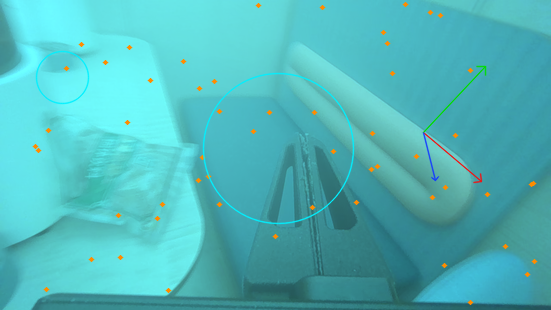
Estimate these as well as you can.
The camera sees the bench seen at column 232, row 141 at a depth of 1.185 m.
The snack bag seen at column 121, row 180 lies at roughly 0.434 m from the camera.
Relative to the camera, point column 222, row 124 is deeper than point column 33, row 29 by 0.419 m.
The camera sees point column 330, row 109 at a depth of 1.148 m.
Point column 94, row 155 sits 0.446 m from the camera.
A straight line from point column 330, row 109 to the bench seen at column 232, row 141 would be 0.436 m long.
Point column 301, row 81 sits 1.320 m from the camera.
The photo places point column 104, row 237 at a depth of 0.425 m.
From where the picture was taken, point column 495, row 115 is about 0.632 m away.
